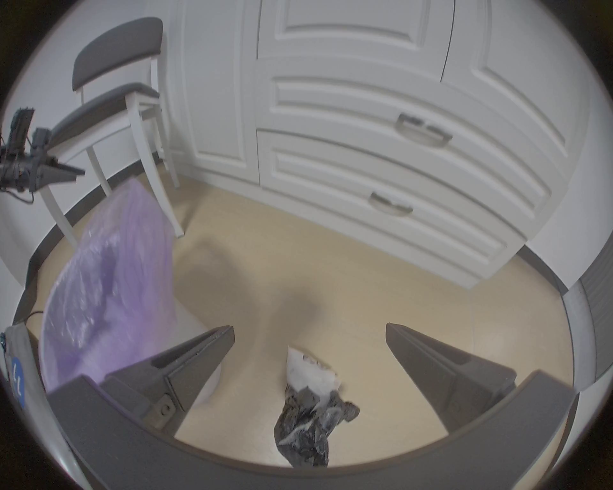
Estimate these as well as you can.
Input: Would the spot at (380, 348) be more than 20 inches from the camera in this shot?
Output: No.
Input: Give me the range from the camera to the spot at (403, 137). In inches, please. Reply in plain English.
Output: It's 10.3 inches away.
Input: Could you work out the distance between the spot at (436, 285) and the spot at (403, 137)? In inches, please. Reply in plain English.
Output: Somewhere around 16.7 inches.
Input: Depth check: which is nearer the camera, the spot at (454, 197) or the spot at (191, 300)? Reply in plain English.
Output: The spot at (454, 197), I think.
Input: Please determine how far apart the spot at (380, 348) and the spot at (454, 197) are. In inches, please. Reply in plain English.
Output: 14.5 inches or so.
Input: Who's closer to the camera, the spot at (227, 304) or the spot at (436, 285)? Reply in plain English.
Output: The closer one is the spot at (227, 304).
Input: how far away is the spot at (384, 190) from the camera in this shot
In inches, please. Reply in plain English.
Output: Roughly 14.2 inches.
